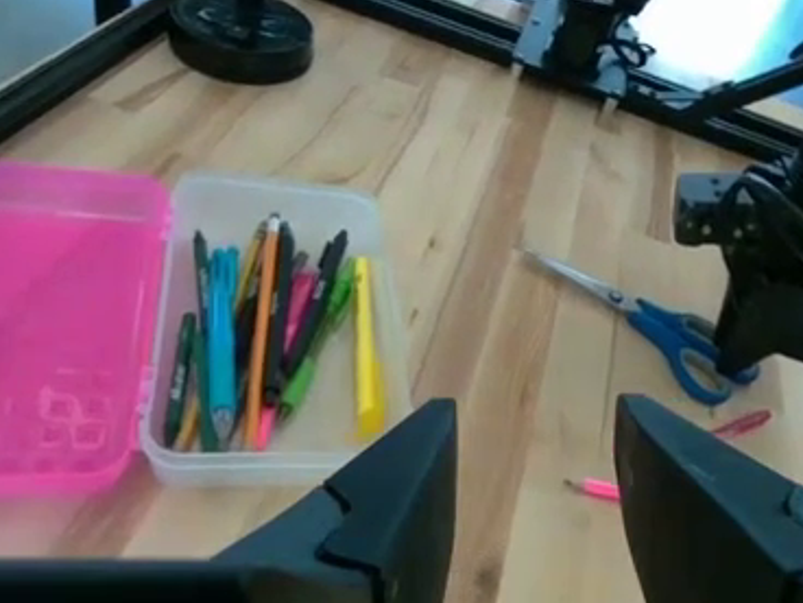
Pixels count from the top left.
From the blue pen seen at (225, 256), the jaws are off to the right as seen in the photo.
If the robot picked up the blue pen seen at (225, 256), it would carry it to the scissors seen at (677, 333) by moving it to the right in the frame.
